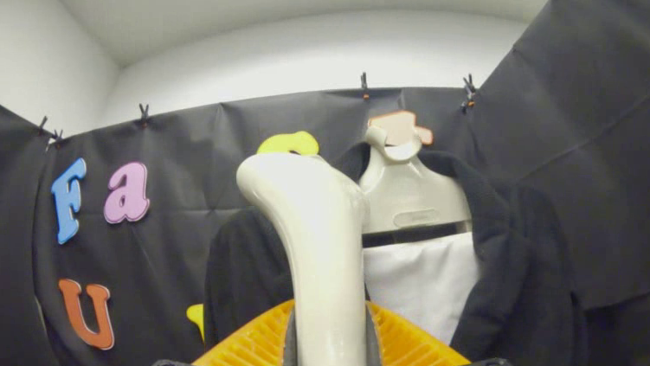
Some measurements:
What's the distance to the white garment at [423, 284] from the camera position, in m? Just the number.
0.222

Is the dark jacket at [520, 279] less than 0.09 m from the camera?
no

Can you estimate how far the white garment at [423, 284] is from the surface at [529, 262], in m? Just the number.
0.111

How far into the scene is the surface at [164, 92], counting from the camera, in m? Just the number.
1.208

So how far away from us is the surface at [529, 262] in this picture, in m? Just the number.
0.203

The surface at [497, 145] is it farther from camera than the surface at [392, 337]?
yes

